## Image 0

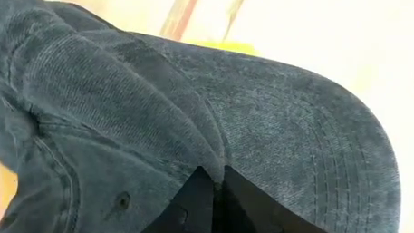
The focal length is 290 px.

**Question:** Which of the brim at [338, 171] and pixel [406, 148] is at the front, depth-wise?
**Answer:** brim at [338, 171]

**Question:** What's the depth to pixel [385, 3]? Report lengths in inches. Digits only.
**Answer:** 14.3

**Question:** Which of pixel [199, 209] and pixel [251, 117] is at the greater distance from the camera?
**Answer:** pixel [251, 117]

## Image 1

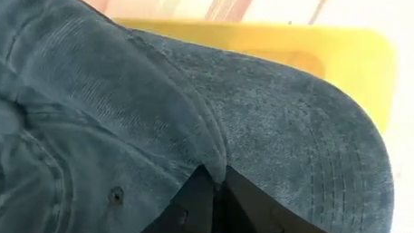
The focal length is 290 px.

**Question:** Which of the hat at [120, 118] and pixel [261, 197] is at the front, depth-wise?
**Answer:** pixel [261, 197]

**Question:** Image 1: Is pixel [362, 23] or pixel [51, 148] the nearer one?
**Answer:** pixel [51, 148]

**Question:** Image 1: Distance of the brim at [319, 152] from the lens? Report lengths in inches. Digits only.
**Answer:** 4.9

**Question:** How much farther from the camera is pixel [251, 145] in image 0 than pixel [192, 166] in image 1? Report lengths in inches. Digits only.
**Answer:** 0.9

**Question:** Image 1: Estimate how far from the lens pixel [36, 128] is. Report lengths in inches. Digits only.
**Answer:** 4.8

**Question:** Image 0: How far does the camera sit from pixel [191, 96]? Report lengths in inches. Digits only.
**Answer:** 4.7

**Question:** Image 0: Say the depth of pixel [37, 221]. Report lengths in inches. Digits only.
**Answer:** 4.7

